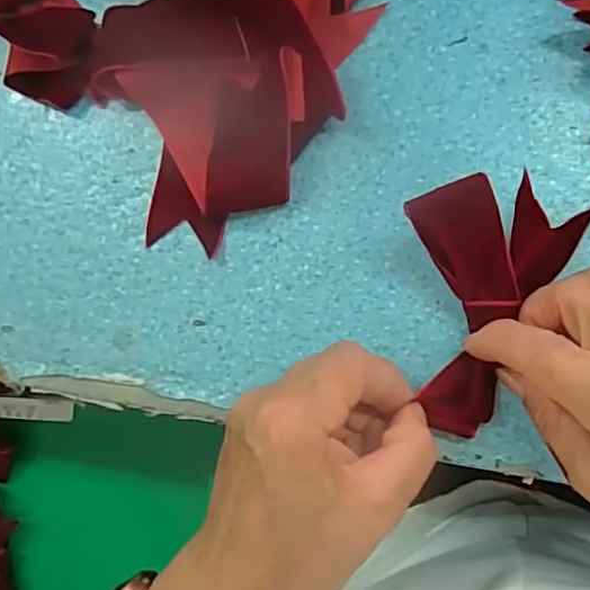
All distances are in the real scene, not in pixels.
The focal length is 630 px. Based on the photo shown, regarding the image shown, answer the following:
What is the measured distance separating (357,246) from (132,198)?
117 millimetres

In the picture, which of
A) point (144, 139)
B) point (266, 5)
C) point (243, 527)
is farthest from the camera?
point (144, 139)

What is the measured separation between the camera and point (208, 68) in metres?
0.306

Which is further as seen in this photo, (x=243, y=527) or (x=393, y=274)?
(x=393, y=274)

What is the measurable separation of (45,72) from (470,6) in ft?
0.707

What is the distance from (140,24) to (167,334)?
6.05 inches

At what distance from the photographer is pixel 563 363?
0.216m

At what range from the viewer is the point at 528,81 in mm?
278

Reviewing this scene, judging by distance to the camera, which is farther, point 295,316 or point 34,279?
point 34,279

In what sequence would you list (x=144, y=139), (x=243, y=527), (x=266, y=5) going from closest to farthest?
(x=243, y=527) → (x=266, y=5) → (x=144, y=139)

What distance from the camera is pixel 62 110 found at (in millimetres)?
342

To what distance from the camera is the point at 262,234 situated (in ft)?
1.013

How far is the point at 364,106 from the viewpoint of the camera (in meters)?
0.299

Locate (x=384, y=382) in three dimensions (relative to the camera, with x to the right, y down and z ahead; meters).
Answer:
(0.037, 0.035, 0.248)

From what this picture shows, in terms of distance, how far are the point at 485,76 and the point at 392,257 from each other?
97 millimetres

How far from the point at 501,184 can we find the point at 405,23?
0.093m

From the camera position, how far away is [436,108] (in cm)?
29.0

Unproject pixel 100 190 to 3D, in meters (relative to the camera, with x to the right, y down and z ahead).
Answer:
(-0.095, -0.053, 0.333)

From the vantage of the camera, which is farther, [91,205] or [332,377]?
[91,205]

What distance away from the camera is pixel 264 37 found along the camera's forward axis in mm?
296

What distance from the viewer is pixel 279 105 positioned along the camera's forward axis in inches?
11.53

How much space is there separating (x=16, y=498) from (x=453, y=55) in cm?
53.9

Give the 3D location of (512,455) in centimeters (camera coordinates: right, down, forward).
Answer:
(9.8, 7.1, 27.0)
